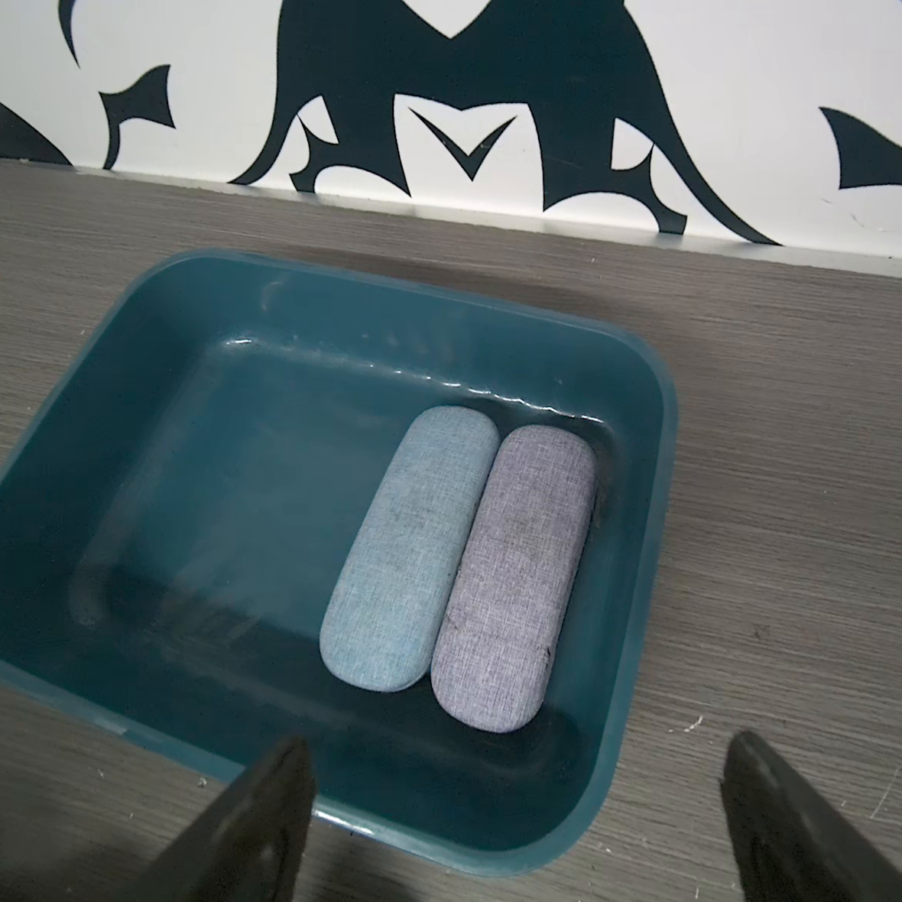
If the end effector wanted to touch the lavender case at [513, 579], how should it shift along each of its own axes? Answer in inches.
Left: 0.3 inches; down: 3.1 inches; forward: 5.7 inches.

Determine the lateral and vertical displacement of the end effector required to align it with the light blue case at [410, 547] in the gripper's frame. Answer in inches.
Left: 2.5 inches; down: 2.8 inches.

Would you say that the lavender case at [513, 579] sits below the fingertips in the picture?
No.

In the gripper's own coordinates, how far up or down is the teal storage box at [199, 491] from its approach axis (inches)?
Down: 3.1 inches.

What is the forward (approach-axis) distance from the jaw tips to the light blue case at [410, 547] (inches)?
6.4 inches.

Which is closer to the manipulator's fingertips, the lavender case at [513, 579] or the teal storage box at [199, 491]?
The lavender case.

